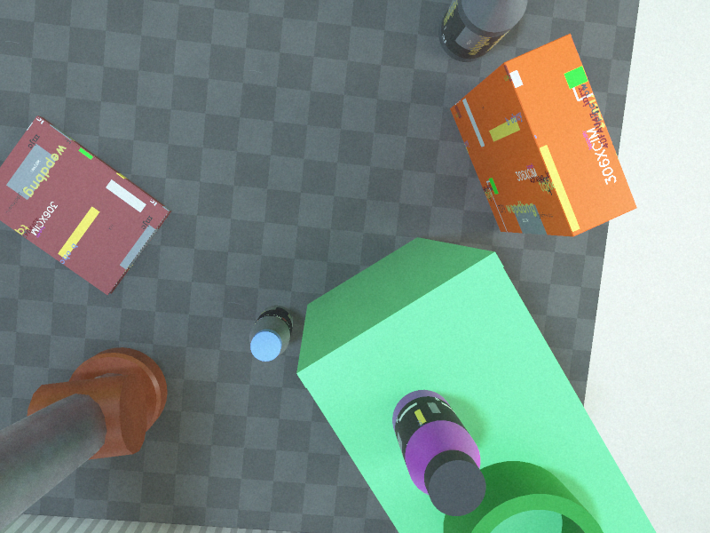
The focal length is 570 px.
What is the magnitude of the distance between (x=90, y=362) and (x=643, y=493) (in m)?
1.419

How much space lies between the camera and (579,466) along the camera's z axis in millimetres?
402

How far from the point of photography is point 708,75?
1388mm

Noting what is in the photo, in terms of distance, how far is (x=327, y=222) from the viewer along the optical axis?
0.686 meters

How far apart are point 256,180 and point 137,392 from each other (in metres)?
0.274

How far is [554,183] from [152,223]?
1.458 ft

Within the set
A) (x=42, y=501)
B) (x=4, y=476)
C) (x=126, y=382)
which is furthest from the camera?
(x=42, y=501)

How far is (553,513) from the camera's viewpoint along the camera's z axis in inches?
15.89

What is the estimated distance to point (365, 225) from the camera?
689 mm

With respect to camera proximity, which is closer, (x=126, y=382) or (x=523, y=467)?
(x=523, y=467)

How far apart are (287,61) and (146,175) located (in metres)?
0.213

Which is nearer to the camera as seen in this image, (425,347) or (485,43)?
(425,347)

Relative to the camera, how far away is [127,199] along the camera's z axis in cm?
65.7

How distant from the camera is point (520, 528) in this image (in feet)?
1.322

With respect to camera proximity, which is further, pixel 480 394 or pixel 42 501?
pixel 42 501

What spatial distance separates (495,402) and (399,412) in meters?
0.071

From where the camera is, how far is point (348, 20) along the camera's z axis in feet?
2.191

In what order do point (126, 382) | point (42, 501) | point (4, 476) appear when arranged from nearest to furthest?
point (4, 476)
point (126, 382)
point (42, 501)

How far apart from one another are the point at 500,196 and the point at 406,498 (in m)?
0.367

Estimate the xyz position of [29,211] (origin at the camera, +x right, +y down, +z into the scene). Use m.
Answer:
(-0.375, -0.063, 0.652)

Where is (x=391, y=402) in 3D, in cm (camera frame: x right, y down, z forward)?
(2.5, 9.4, 39.0)

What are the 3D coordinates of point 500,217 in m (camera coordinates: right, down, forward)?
(0.174, -0.059, 0.673)

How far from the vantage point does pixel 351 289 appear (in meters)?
0.605
